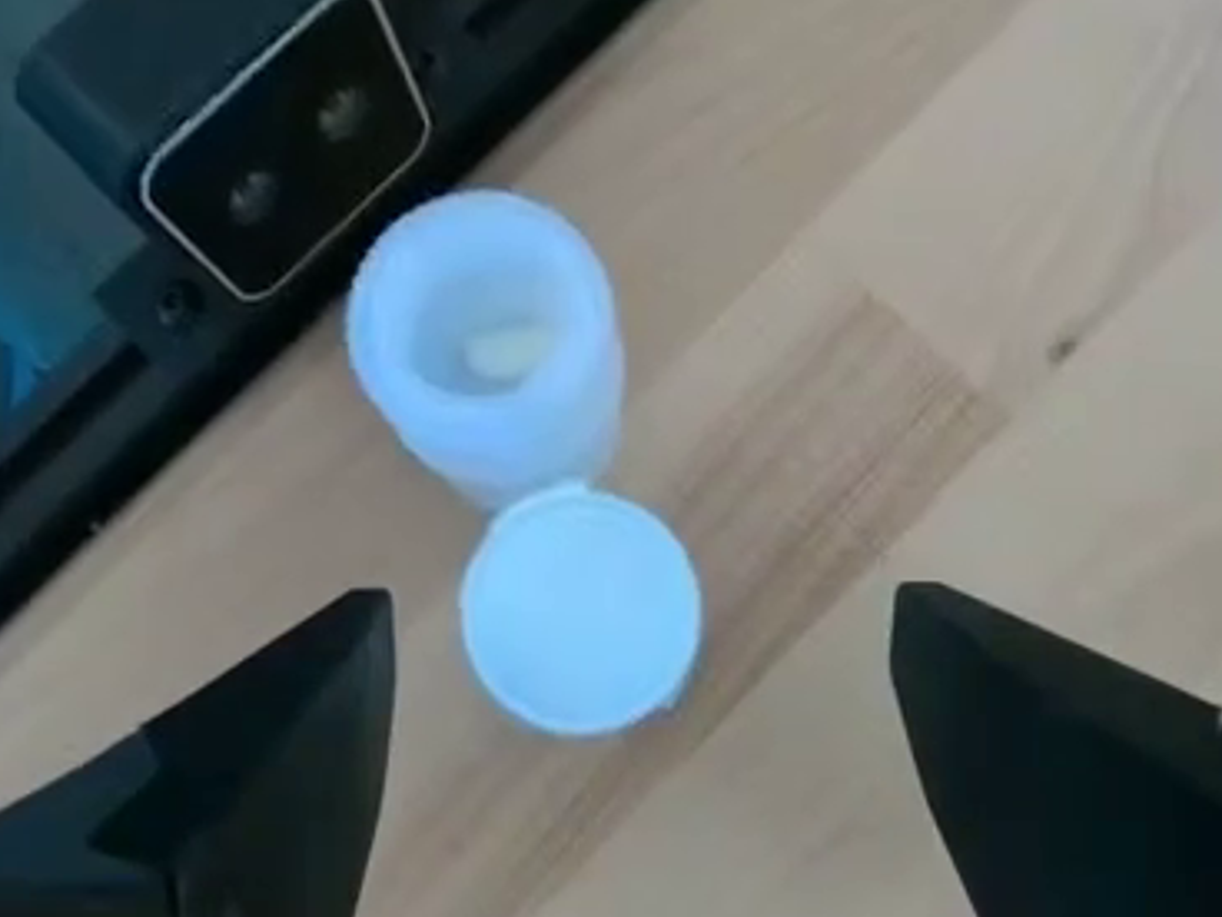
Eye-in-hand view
Checking: how far is the small white cap at pixel (579, 596) from my camera right now?
A. 2.5 centimeters B. 11.9 centimeters C. 5.4 centimeters
B
Can you estimate how wide the small white cap at pixel (579, 596) actually is?
A. 0.7 centimeters B. 0.4 centimeters C. 2.6 centimeters D. 1.4 centimeters
C
